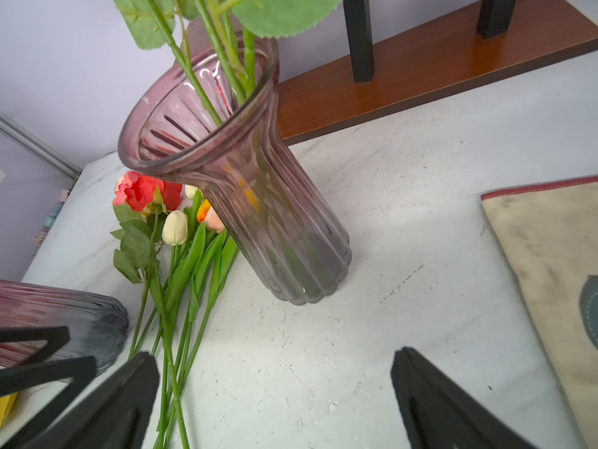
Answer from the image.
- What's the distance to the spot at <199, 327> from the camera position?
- Around 304 mm
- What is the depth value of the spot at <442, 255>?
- Around 259 mm
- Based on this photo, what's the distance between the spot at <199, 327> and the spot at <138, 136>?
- Around 240 mm
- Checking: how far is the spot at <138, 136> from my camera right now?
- Around 134 mm
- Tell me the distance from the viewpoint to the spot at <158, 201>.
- Around 381 mm
